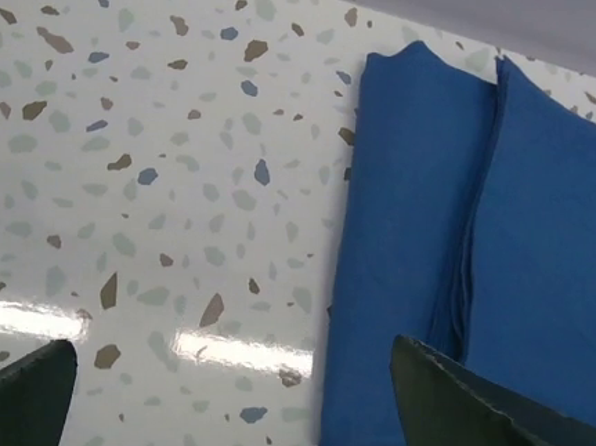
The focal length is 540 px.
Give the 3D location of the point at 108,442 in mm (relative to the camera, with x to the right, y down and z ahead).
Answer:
(-125, 145, 340)

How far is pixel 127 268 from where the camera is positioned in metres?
0.375

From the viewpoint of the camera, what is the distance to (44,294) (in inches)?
13.91

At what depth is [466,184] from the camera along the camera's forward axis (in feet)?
1.421

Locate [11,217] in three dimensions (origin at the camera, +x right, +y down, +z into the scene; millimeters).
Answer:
(-199, -4, 361)

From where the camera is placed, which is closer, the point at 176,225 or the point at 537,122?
the point at 176,225

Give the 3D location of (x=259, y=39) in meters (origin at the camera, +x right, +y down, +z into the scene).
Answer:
(-0.033, -0.154, 0.461)

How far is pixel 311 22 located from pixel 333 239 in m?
0.196

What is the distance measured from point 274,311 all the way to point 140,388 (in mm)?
110

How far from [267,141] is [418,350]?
1.076ft

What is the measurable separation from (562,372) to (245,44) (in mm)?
359

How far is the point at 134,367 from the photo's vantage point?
1.171 ft

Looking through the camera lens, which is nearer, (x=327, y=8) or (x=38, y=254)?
(x=38, y=254)

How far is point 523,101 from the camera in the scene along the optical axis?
0.455 metres

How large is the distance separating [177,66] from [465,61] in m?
0.269

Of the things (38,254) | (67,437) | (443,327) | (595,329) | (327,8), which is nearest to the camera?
(67,437)

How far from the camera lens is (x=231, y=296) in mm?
391

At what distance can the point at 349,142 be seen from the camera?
46.0 centimetres

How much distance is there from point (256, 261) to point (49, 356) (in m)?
0.283

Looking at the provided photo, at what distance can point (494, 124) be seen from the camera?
1.464 feet

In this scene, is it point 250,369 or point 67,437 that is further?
point 250,369

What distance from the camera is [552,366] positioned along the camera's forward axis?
40.9cm

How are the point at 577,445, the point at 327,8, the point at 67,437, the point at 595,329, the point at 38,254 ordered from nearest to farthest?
the point at 577,445 < the point at 67,437 < the point at 38,254 < the point at 595,329 < the point at 327,8
